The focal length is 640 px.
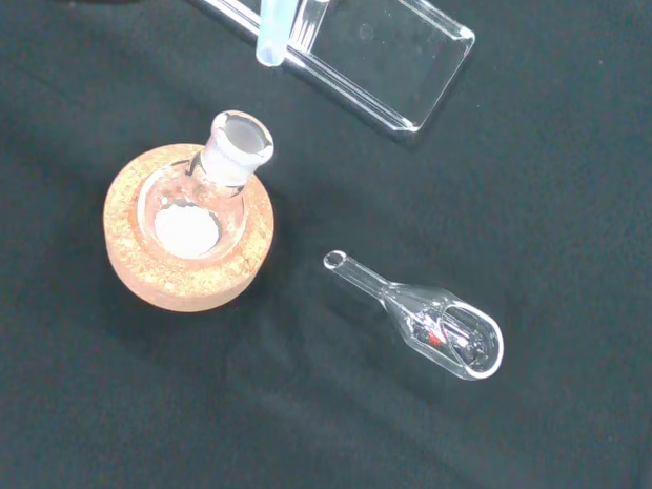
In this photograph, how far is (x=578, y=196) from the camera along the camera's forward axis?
420mm

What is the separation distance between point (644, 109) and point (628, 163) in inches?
2.08

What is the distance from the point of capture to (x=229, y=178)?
0.269 meters

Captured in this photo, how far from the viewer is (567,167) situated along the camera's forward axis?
0.426 metres

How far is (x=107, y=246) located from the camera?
12.41 inches

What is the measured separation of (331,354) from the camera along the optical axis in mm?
332

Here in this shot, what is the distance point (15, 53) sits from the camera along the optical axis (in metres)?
0.341

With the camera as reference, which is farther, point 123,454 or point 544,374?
point 544,374

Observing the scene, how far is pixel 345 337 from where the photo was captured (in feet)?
1.108

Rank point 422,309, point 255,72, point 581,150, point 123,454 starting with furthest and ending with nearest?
1. point 581,150
2. point 255,72
3. point 422,309
4. point 123,454

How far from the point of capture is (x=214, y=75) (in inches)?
14.69

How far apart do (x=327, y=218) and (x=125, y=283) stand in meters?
0.115

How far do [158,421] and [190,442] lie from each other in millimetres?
18

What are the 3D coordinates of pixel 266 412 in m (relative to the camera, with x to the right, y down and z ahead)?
(-0.029, 0.082, 0.312)

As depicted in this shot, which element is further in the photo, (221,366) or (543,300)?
(543,300)

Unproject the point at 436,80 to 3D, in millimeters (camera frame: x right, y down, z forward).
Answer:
(72, -107, 420)

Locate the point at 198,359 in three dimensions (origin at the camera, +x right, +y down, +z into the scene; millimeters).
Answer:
(-62, 56, 311)

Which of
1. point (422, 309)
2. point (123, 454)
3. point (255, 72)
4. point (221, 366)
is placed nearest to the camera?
point (123, 454)

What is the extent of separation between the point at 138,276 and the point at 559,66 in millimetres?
332

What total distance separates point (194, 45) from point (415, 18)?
0.153 meters

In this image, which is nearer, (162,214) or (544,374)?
(162,214)

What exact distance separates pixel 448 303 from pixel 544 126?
0.532 ft

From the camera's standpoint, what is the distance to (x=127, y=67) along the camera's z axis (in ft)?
1.174
